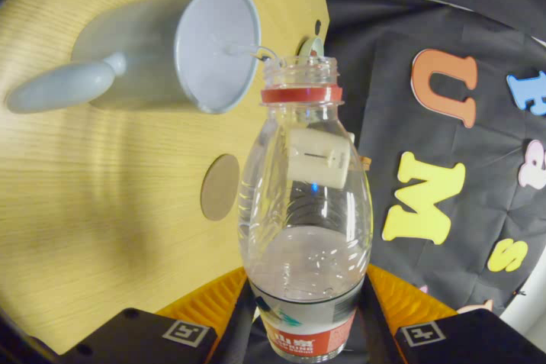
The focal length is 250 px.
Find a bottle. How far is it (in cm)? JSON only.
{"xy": [303, 193], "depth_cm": 9.3}
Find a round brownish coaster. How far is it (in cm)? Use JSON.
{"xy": [219, 187], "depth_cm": 33.5}
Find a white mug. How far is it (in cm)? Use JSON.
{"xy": [162, 56], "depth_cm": 8.4}
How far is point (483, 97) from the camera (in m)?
0.798
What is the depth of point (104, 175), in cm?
14.5
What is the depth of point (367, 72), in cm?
82.3
